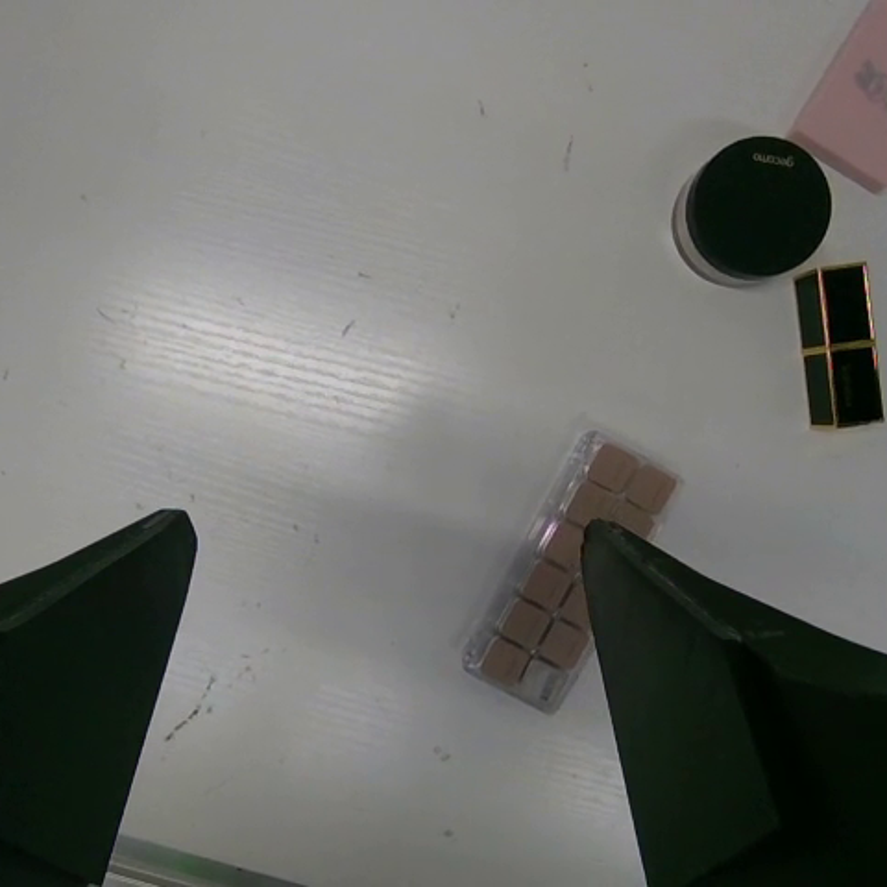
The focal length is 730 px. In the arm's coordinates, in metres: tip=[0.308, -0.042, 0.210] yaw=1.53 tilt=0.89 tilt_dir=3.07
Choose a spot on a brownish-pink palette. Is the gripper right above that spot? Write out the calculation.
Brownish-pink palette: pixel (529, 647)
Going straight down, the gripper lands at: (390, 486)
Error right in the image: about 0.065 m
Error up in the image: about -0.075 m
Image right, in the arm's axes = (cos(yaw), sin(yaw)) = (cos(1.53), sin(1.53)) = (0.041, 0.999)
Image up, in the arm's axes = (-sin(yaw), cos(yaw)) = (-0.999, 0.041)
Move = error right * image right + error up * image up = 0.065 * (0.041, 0.999) + (-0.075) * (-0.999, 0.041) = (0.078, 0.062) m
New position = tip + move = (0.308, -0.042) + (0.078, 0.062) = (0.386, 0.020) m
Distance to move = sqrt(0.078^2 + 0.062^2) = 0.100 m
Lined up (within 0.02 m)? 0.100 >= 0.02, so no
